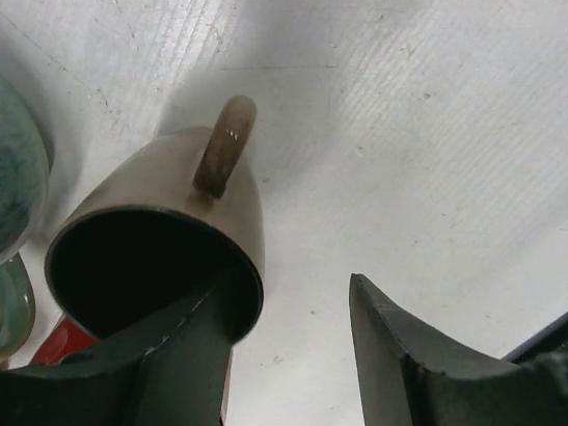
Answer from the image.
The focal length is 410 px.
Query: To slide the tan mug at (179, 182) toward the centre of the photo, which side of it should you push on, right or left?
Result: left
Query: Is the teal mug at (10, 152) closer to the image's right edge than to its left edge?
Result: no
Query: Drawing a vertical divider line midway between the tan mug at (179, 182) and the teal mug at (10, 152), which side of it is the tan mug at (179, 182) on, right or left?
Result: right
